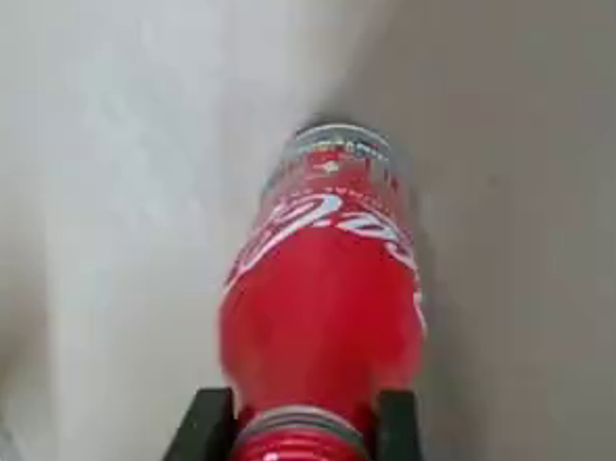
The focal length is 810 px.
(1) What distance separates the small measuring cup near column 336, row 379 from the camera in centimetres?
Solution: I'd need a view that shows the small measuring cup, and this one doesn't.
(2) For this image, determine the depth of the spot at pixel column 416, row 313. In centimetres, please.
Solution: Around 19.5 cm.
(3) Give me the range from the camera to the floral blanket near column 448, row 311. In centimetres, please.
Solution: I'd need a view that shows the floral blanket, and this one doesn't.
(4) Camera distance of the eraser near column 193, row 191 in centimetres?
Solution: The camera can't see the eraser from here.
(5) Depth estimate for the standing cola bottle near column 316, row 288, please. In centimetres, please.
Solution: Around 18.3 cm.
